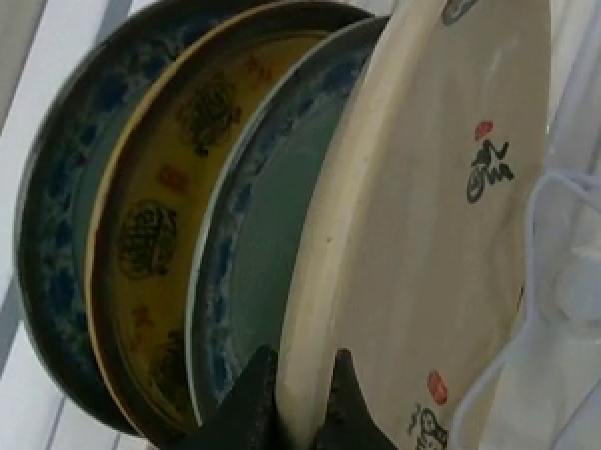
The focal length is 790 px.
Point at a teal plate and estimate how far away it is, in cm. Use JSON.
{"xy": [248, 239], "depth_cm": 19.4}
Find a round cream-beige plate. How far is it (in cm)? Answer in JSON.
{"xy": [408, 261], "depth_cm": 17.6}
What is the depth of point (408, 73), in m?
0.121
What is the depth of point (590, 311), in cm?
29.5
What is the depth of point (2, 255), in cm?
44.0
